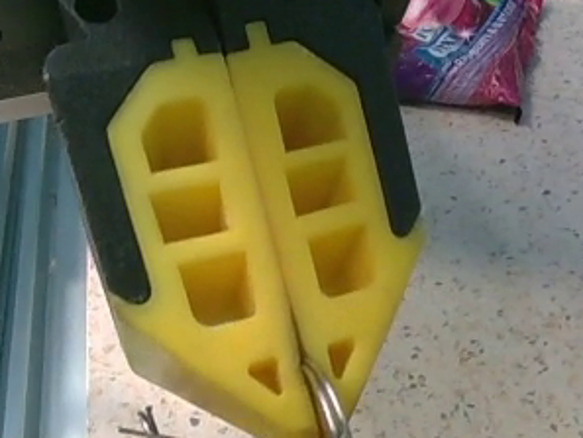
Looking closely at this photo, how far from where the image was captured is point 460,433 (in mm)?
233

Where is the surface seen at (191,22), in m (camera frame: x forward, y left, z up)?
(0.124, 0.015, 0.030)

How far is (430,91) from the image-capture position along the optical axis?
37.1 cm

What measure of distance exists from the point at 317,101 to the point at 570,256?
0.199 meters

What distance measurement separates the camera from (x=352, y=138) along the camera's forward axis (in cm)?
12.4

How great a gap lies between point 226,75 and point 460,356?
0.549 ft

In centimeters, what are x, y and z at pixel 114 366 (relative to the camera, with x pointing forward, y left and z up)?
(26.6, 6.0, -5.1)

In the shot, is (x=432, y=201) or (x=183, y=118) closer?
(x=183, y=118)

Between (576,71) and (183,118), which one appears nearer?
(183,118)

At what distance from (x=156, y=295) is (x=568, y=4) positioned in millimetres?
416

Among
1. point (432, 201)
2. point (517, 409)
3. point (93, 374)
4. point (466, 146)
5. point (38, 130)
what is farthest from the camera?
point (38, 130)

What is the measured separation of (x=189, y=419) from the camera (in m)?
0.246

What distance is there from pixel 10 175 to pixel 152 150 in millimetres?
265

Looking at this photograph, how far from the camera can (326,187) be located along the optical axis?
4.98 inches

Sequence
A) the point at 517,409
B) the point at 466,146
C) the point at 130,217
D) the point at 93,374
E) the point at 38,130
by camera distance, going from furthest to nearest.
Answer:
the point at 38,130 > the point at 466,146 > the point at 93,374 > the point at 517,409 > the point at 130,217

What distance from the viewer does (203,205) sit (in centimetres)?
12.0

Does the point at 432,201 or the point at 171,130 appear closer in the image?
the point at 171,130

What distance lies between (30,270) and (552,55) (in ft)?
0.934

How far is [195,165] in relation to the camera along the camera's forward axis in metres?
0.126

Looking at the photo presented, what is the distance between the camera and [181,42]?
0.399ft

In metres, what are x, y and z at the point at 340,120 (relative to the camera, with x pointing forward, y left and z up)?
(0.125, -0.008, 0.016)

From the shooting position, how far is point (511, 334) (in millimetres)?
263

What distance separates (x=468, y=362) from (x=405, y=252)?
0.471ft
